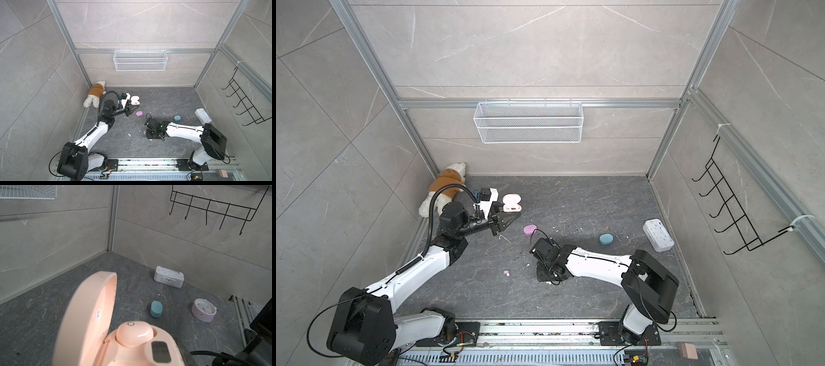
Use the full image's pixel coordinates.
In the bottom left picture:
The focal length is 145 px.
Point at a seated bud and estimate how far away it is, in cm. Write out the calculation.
Position in the image: (134, 334)
Edges: (115, 337), (153, 330)
Size in pixels = √((153 − 115)² + (337 − 330)²) = 39 px
True size ≈ 2.1 cm
Distance from the camera = focal length × true size ÷ size in pixels = 145 × 2.1 ÷ 39 = 7.8 cm
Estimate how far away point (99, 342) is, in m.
0.074
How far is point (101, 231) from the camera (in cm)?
81.8
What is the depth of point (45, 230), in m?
0.512
